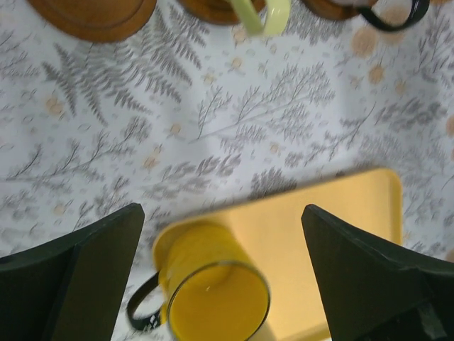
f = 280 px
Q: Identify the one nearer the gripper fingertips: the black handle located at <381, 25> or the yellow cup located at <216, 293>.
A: yellow cup
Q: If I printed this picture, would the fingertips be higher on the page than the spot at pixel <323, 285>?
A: yes
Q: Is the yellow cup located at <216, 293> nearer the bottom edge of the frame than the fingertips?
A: yes
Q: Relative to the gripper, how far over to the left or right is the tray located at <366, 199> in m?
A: right: 0.177
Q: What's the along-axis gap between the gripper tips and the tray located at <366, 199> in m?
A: 0.115
